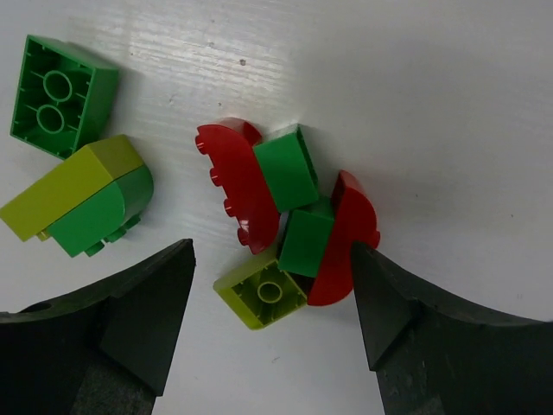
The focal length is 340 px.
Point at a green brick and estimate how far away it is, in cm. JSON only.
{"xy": [309, 224], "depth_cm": 15.2}
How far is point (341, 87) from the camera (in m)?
0.161
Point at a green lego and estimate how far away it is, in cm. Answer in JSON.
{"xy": [67, 86], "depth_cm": 15.5}
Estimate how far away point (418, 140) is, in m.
0.167
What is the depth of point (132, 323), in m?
0.091
